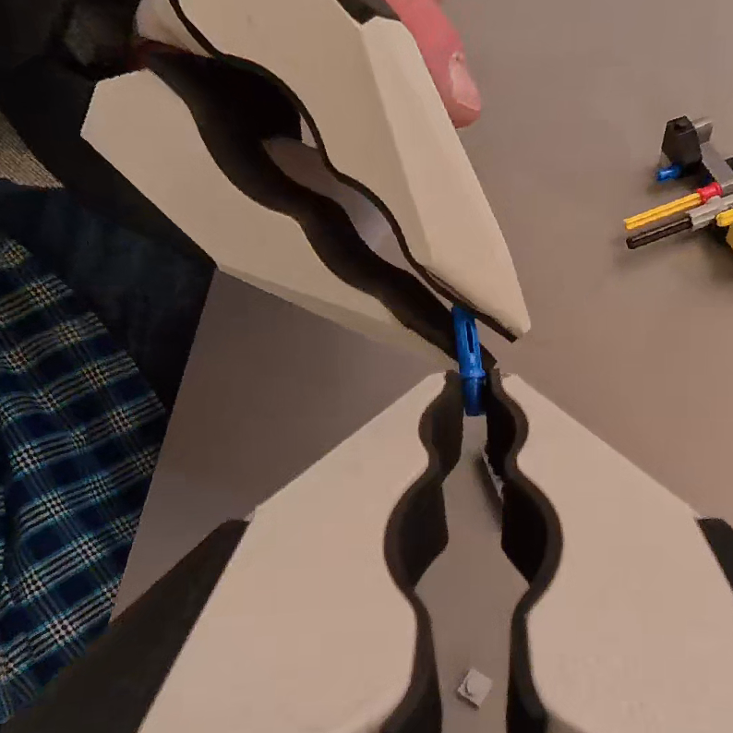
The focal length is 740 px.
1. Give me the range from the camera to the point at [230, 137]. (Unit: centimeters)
17.0
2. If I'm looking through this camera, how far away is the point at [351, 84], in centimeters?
14.6
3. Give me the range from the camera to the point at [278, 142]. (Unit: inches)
7.4
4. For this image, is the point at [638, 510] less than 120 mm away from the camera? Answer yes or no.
yes
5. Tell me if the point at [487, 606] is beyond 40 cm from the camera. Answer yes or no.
no
